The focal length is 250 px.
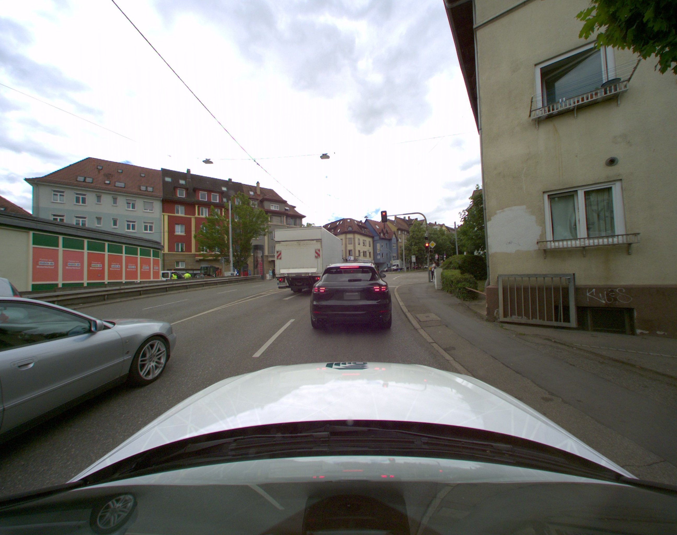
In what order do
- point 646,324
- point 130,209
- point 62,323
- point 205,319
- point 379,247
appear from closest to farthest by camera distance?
point 62,323
point 646,324
point 205,319
point 130,209
point 379,247

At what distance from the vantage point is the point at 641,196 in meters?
4.93

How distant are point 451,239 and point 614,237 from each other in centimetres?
7892

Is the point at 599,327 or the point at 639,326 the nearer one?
the point at 639,326

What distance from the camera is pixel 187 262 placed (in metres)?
44.8

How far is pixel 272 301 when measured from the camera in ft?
37.0

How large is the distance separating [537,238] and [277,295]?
11409 mm

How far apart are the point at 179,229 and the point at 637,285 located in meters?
53.0

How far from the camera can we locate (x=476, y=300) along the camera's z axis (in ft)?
27.3

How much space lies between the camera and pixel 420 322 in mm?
6515

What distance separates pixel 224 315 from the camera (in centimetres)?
812

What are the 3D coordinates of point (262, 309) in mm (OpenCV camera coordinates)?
(-2888, 1555, 9059)

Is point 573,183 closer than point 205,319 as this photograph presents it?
Yes

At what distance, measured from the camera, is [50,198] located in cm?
3526

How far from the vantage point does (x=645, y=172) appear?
4.90 m

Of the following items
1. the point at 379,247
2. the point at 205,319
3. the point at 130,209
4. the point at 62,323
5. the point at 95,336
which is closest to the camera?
the point at 62,323

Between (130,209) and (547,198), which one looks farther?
(130,209)

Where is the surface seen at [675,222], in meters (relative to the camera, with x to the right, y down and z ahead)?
(6.13, -0.79, 4.68)

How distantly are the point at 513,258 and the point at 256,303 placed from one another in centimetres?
925

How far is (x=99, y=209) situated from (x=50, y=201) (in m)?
4.97

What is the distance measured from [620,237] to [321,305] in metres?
6.25

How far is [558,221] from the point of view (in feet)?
18.9

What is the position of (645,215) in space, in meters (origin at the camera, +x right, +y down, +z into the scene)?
(5.84, -0.95, 4.89)
